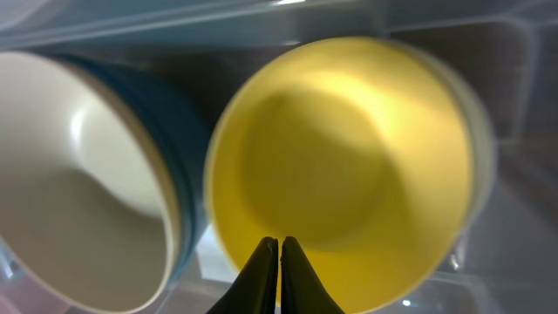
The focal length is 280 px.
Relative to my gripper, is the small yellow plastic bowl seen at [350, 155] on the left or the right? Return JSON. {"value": "right"}
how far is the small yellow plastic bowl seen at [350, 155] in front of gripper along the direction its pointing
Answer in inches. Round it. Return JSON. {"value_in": 3}
